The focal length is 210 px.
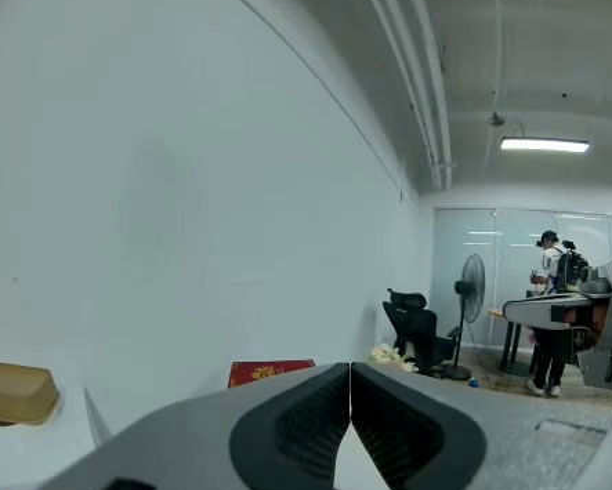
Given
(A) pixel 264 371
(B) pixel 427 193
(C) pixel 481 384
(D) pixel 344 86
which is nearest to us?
(A) pixel 264 371

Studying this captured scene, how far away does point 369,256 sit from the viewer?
5.385 feet

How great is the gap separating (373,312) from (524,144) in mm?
2878

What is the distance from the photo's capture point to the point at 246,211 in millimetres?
770

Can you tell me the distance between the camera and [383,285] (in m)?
1.925

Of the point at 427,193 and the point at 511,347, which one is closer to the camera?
the point at 511,347

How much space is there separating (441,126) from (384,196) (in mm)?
1128

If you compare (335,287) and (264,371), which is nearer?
(264,371)

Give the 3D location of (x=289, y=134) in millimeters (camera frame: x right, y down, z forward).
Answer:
(-90, -507, 921)

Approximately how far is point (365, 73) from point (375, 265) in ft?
6.037

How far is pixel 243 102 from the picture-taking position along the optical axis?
72.6 cm

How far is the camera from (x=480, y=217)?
277.8cm

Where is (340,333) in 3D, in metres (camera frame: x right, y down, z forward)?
(0.213, 0.586, 1.287)

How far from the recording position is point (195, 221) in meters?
0.625

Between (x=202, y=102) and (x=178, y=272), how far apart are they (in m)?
0.532

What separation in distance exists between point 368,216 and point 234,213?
117.2 cm

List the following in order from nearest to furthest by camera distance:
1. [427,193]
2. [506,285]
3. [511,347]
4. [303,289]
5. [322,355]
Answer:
[303,289] → [322,355] → [511,347] → [506,285] → [427,193]

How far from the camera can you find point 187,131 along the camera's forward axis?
0.584m

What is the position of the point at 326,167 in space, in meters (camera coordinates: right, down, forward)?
(0.108, -0.444, 1.160)

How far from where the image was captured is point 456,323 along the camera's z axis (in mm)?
2785

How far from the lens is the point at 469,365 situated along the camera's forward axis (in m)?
1.980

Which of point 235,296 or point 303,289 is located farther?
point 303,289

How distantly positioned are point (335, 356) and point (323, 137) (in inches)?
53.09
